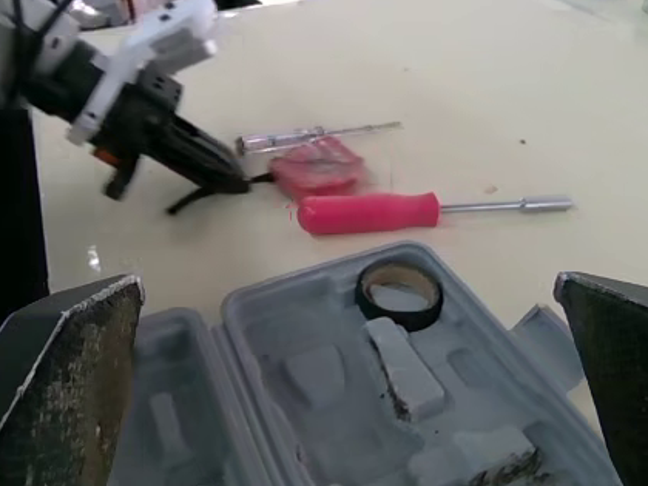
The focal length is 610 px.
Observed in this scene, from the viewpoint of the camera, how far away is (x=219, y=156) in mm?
392

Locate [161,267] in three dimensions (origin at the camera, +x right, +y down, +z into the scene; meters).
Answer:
(-0.097, 0.014, 0.356)

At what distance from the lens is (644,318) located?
0.258 feet

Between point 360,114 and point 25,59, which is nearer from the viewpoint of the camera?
point 25,59

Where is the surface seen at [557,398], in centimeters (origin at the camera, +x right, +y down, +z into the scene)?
(9.6, 6.4, 25.2)

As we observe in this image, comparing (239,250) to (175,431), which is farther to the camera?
(239,250)

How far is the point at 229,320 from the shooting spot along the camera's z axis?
11.45 inches

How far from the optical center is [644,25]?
663 millimetres

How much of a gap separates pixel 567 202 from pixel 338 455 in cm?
23.2

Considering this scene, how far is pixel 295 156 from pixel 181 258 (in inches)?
4.62

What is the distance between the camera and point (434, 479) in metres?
0.231

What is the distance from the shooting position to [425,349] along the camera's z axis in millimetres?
287

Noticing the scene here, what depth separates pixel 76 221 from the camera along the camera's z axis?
0.393 m

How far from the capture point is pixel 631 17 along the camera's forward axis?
0.682 meters

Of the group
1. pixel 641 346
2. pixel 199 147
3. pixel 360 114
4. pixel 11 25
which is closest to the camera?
pixel 641 346

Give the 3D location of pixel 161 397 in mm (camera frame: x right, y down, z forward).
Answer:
(-74, 70, 268)

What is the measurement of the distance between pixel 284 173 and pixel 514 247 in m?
0.155

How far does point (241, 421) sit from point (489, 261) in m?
0.181

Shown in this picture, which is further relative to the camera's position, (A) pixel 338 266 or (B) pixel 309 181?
(B) pixel 309 181

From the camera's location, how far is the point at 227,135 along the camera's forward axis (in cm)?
47.8

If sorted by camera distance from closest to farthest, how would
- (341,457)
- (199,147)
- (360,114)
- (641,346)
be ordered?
(641,346) → (341,457) → (199,147) → (360,114)

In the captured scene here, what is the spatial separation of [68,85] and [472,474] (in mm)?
287
